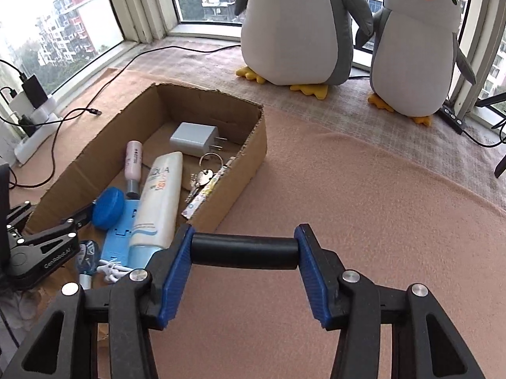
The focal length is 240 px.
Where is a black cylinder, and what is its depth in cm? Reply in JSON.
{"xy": [245, 252], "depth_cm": 10.4}
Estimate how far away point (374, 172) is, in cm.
24.3
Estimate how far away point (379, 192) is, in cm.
22.8
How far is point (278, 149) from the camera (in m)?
0.279
